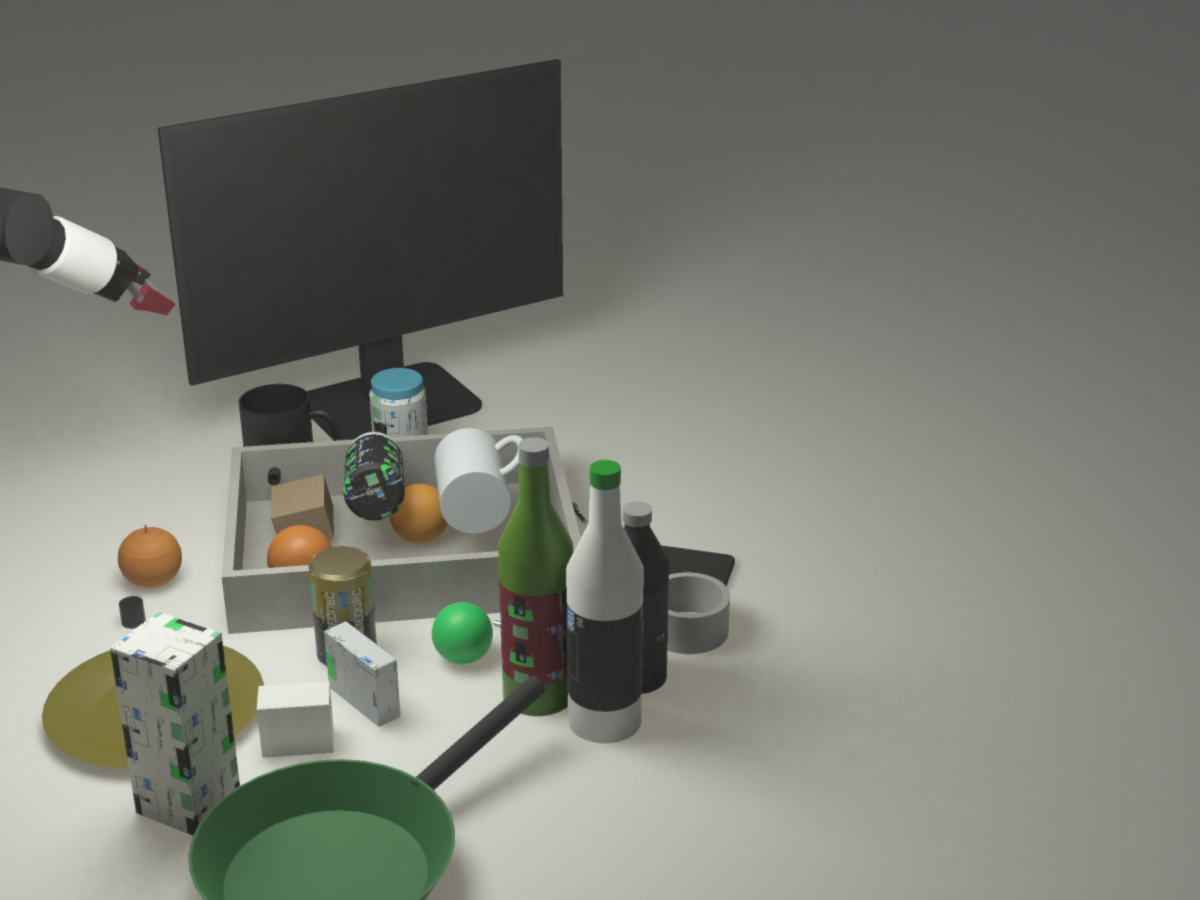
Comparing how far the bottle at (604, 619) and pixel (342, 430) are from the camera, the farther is pixel (342, 430).
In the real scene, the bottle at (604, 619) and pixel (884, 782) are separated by 0.3 meters, point to point.
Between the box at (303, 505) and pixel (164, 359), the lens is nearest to the box at (303, 505).
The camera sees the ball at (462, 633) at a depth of 1.9 meters.
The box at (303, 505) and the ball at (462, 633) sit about 0.3 meters from each other.
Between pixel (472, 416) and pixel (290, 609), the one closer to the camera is pixel (290, 609).
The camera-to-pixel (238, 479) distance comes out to 2.2 meters.
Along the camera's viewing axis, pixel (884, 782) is 1.8 meters out.
